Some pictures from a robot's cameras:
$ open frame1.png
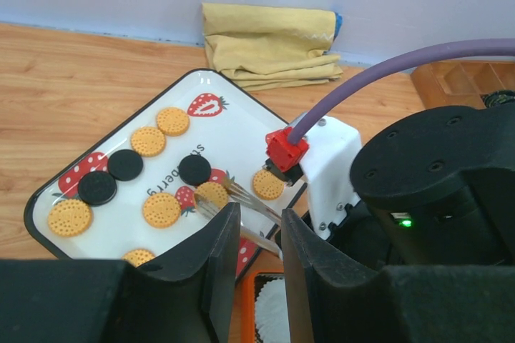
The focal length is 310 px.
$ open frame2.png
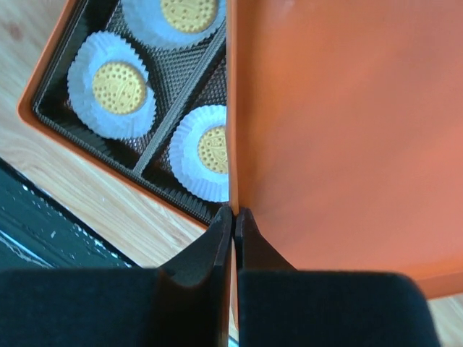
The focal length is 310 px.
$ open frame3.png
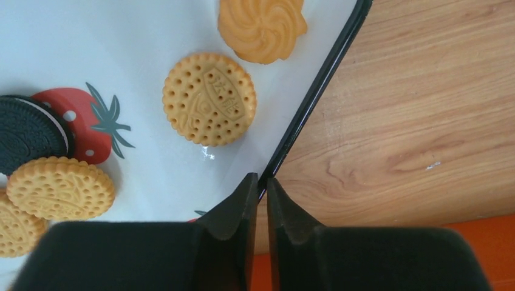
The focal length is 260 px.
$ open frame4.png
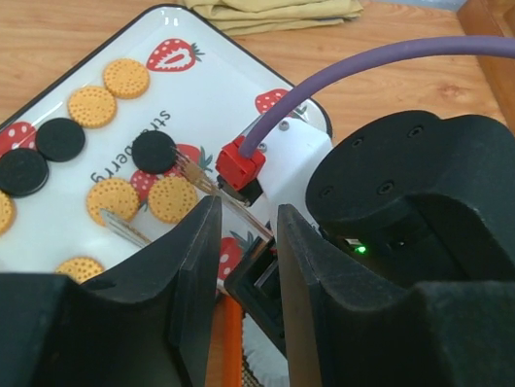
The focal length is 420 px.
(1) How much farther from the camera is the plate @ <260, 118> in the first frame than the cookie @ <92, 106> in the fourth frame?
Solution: 80mm
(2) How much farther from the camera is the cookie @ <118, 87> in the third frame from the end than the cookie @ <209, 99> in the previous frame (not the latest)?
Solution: 152mm
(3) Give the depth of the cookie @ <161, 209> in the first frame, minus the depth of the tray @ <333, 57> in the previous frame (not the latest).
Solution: 274mm
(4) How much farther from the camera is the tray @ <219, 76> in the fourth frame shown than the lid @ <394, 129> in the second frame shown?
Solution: 322mm
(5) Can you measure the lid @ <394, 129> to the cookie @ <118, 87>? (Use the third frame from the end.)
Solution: 237mm
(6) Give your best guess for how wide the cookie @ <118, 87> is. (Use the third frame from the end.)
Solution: 49mm
